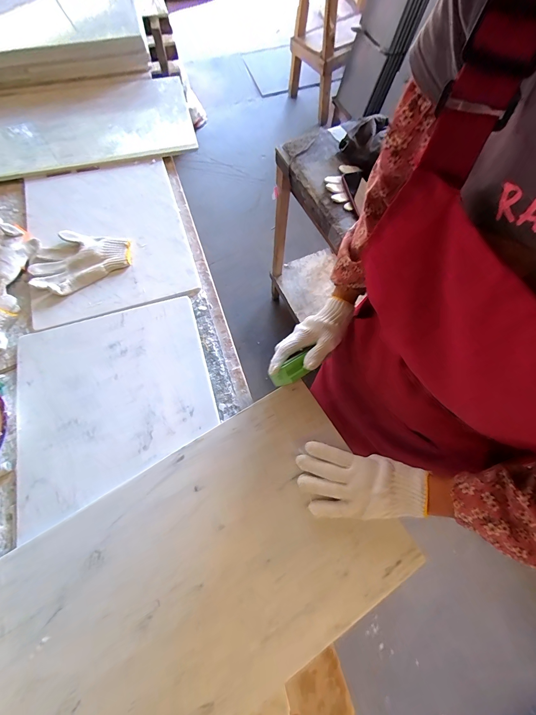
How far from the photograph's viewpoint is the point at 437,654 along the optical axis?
1.05 meters

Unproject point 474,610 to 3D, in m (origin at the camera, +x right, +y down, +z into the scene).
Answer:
(0.777, 0.951, 1.122)

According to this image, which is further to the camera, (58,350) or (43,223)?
(43,223)

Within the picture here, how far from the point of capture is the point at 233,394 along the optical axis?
0.51 meters

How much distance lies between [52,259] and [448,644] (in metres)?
1.71

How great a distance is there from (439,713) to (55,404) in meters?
1.48

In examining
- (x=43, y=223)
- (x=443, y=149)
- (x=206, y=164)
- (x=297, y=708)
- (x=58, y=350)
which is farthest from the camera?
(x=206, y=164)

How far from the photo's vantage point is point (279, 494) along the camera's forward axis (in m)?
0.43

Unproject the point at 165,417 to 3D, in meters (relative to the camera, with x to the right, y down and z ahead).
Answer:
(-0.164, 0.097, 0.476)

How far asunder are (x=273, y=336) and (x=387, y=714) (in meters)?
1.45

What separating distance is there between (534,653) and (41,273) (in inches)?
74.25

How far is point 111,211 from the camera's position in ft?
2.11

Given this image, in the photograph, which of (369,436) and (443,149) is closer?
(443,149)

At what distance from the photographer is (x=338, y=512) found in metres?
0.40

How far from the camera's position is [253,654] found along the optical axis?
36.2cm

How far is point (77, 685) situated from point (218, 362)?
437 millimetres

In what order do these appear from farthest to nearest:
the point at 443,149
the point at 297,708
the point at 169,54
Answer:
the point at 169,54 → the point at 297,708 → the point at 443,149

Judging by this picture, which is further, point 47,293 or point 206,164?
point 206,164

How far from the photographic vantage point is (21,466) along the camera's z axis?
1.456ft

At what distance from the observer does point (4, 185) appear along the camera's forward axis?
0.70 meters

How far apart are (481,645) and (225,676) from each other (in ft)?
4.17

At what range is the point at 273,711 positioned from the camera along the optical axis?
0.35 metres

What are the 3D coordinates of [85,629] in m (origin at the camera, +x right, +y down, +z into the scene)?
(-0.224, 0.334, 0.366)
